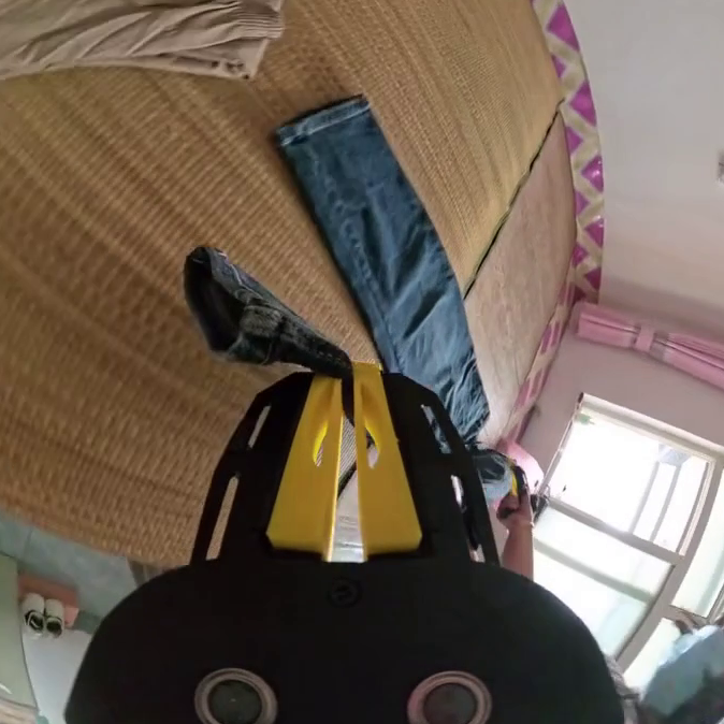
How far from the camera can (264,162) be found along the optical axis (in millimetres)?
316

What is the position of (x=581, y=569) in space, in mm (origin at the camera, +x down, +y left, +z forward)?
(1461, -1562, 1509)

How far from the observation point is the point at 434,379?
739 mm

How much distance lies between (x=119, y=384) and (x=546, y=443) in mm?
2529

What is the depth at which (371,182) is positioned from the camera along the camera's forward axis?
0.423m

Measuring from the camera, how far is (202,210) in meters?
0.287

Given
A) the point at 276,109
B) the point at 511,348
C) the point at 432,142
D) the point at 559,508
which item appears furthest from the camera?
the point at 559,508

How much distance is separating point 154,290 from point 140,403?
13.1cm

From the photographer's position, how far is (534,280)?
4.097 ft

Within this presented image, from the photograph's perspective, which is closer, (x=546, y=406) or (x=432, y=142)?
(x=432, y=142)

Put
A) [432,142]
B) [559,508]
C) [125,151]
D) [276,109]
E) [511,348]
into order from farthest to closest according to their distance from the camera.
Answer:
[559,508] > [511,348] > [432,142] > [276,109] > [125,151]

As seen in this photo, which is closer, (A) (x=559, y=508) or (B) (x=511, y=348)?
(B) (x=511, y=348)

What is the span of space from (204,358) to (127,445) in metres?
0.147

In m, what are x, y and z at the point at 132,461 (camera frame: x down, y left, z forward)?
(0.124, 0.283, 0.299)

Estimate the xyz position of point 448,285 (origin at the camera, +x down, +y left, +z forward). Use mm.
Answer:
(-170, -193, 650)

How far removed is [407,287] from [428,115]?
36.2 cm

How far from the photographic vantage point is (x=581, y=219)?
171.7cm

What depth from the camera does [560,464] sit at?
201.3cm

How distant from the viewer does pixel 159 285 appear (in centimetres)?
28.0

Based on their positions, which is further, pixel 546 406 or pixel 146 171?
pixel 546 406

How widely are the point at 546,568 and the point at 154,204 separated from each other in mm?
2713

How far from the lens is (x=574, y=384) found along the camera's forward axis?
2.114 metres

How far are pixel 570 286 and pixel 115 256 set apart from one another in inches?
107.68
